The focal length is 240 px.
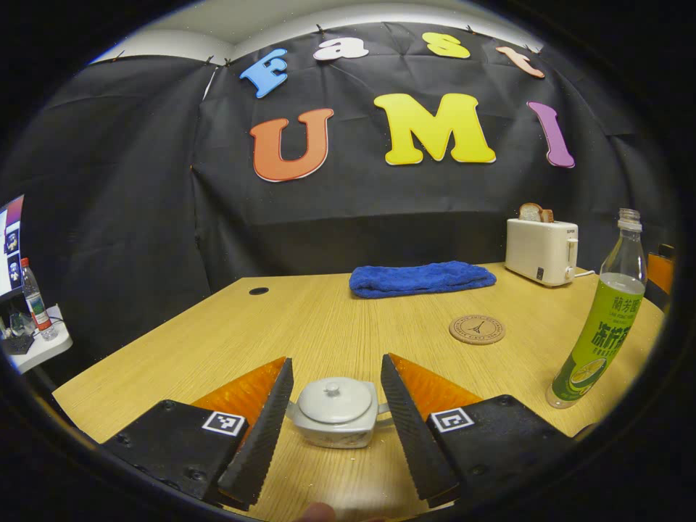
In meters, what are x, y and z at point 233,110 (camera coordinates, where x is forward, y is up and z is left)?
(0.665, 0.703, 0.452)

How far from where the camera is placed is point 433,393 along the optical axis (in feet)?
0.297

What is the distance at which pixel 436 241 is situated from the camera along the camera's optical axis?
2.095 ft

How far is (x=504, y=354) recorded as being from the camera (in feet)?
0.739

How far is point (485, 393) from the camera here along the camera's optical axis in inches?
6.75

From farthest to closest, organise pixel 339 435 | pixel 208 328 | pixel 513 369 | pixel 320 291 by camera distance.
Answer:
pixel 320 291 > pixel 208 328 > pixel 513 369 > pixel 339 435

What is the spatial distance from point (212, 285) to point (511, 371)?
963mm

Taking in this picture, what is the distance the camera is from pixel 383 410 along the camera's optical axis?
0.432 feet

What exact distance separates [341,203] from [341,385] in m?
0.601

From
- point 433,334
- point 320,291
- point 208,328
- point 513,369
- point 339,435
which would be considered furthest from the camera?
point 320,291

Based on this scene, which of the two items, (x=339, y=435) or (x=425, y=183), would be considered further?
(x=425, y=183)

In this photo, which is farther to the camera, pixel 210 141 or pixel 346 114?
pixel 210 141

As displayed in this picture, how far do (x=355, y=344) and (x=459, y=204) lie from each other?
52.9 centimetres

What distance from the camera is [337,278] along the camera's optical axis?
66.3cm

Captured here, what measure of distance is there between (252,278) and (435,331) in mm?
634

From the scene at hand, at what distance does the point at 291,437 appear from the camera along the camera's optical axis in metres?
0.146

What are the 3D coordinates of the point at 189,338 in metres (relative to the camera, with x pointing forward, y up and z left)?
(0.326, -0.158, 0.285)

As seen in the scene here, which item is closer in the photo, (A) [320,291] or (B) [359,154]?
(A) [320,291]

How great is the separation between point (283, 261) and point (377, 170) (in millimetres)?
440

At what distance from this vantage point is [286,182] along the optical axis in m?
0.692

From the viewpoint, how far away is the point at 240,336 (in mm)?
346

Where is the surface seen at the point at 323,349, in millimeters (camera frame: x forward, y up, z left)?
(308, -143, 33)

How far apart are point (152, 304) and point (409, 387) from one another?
0.890m
